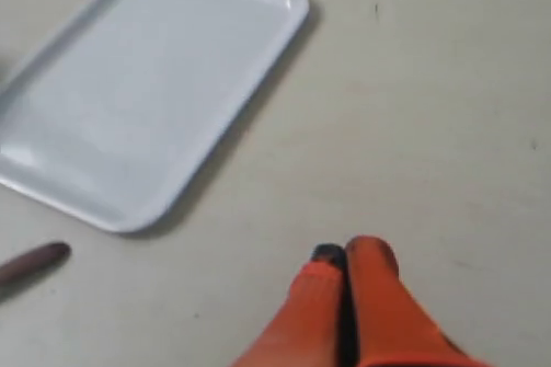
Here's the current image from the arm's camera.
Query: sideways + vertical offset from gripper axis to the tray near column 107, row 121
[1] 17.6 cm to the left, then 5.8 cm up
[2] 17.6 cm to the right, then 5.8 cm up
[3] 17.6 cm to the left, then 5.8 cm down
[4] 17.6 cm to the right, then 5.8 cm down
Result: 3
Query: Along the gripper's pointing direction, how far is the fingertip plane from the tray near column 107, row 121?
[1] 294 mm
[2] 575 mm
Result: 1
